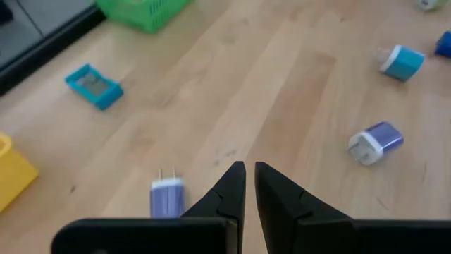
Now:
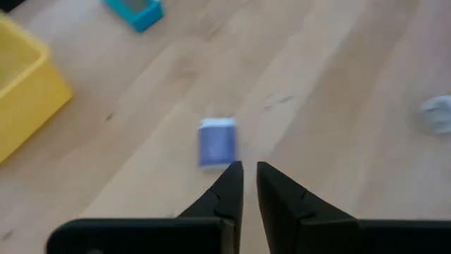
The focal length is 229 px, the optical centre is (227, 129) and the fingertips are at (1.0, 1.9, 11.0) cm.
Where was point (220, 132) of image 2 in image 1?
[170, 192]
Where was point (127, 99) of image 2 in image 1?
[89, 170]
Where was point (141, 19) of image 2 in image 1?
[102, 99]
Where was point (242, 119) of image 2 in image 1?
[193, 176]
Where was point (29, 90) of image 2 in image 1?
out of view
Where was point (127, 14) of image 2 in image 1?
[90, 97]
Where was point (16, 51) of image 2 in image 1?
out of view
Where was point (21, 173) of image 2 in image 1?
out of view
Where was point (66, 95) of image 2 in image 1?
[32, 174]
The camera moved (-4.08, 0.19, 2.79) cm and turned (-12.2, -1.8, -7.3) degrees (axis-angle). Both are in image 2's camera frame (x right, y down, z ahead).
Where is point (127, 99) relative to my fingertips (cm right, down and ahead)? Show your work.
In image 1: (89, 170)
Lens distortion: small
With the camera's turn undone = (89, 170) rotated by (12.2, 1.8, 7.3) degrees = (99, 104)
Parallax in x = 99 - 127 = -28 px
Pixels from centre = 99 - 227 = -128 px
Depth = (focal length × move right - pixels from centre × move ahead) / parallax = (229 × (-4.08) - (-128) × 2.79) / (-28) = (-934.32 - (-357.12)) / (-28) = -577.2 / (-28) = 20.6 cm
Right of the camera = (x - centre x) × depth / focal length = (127 - 227) × 20.6 / 229 = -9.0 cm
Down from the camera = (y - centre y) × depth / focal length = (99 - 129) × 20.6 / 229 = -2.7 cm
From the fingertips = (right, down, depth) - fingertips = (-9.0, -2.7, 20.6) - (1.0, 1.9, 11.0) = (-10.0, -4.6, 9.6) cm
Would closing now pinch that exact spot? no
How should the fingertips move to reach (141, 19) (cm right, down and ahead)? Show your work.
In image 1: (102, 99)
Lens distortion: small
With the camera's turn undone = (102, 99) rotated by (12.2, 1.8, 7.3) degrees = (112, 32)
Parallax in x = 112 - 141 = -29 px
Pixels from centre = 112 - 227 = -115 px
Depth = (focal length × move right - pixels from centre × move ahead) / parallax = (229 × (-4.08) - (-115) × 2.79) / (-29) = (-934.32 - (-320.85)) / (-29) = -613.47 / (-29) = 21.2 cm
Right of the camera = (x - centre x) × depth / focal length = (141 - 227) × 21.2 / 229 = -8.0 cm
Down from the camera = (y - centre y) × depth / focal length = (19 - 129) × 21.2 / 229 = -10.2 cm
From the fingertips = (right, down, depth) - fingertips = (-8.0, -10.2, 21.2) - (1.0, 1.9, 11.0) = (-9.0, -12.1, 10.2) cm
Would closing now pinch that exact spot? no
